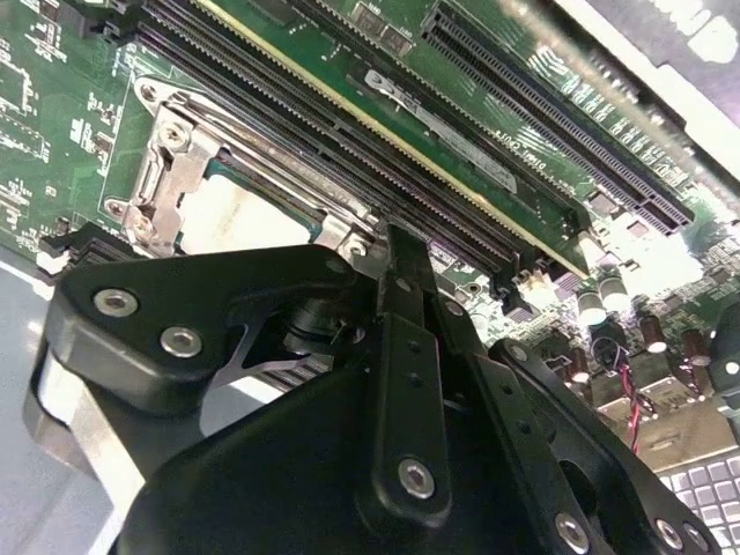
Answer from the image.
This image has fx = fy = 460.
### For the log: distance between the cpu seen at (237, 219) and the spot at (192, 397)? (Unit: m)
It's about 0.10 m.

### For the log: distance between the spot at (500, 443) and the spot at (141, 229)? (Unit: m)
It's about 0.15 m.

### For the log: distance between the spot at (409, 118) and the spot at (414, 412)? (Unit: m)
It's about 0.07 m.

